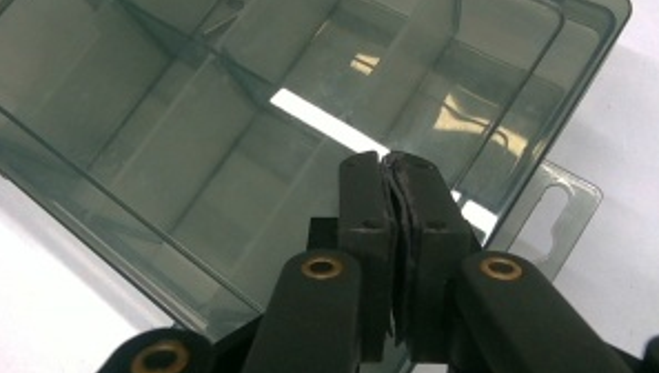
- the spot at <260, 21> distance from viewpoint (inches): 6.3
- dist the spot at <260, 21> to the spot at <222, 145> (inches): 1.8
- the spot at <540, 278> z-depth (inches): 2.8
